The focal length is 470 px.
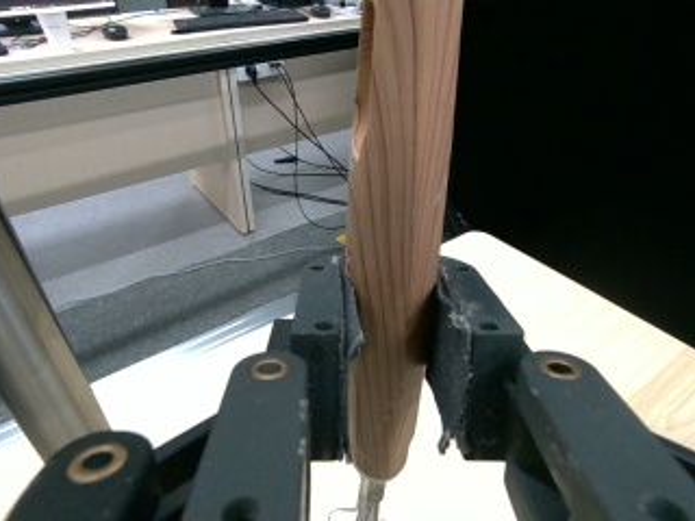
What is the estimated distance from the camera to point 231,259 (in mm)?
1812

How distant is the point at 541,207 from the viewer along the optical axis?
1.29 meters

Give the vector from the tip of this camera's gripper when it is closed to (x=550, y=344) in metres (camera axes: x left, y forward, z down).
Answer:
(-0.219, 0.416, 0.087)

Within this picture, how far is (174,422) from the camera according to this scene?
0.45 meters

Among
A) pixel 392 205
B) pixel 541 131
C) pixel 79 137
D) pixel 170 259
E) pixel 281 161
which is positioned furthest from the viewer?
pixel 281 161

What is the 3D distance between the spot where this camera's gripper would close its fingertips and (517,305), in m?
0.51

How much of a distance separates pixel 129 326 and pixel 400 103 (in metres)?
1.63

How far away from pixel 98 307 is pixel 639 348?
158.1cm

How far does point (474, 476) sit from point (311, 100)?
162.4 centimetres

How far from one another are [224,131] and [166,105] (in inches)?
8.87

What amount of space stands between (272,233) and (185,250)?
35.1cm

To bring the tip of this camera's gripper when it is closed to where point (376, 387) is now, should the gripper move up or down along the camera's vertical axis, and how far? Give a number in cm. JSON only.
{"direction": "down", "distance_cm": 1.9}

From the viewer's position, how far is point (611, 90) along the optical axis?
40.24 inches

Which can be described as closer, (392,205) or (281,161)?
(392,205)

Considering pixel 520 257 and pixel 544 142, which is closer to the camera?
pixel 520 257

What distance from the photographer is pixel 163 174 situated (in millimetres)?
1629

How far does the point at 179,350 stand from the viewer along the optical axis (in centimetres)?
138.3

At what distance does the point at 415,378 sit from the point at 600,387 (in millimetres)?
43

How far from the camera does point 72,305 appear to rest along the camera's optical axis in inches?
63.05

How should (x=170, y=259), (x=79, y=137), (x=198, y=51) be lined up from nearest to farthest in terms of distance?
1. (x=198, y=51)
2. (x=79, y=137)
3. (x=170, y=259)

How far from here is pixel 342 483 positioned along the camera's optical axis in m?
0.40

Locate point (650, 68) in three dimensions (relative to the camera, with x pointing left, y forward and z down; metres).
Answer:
(-0.609, 0.941, -0.387)

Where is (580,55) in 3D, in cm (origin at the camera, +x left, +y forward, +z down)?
(-52.5, 105.5, -46.3)

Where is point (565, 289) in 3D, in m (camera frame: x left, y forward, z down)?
(-0.282, 0.608, 0.038)

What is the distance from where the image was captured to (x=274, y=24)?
1.55m

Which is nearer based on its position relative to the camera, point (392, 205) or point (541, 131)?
point (392, 205)

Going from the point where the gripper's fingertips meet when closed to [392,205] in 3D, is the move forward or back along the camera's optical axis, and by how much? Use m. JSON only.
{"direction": "back", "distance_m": 0.031}
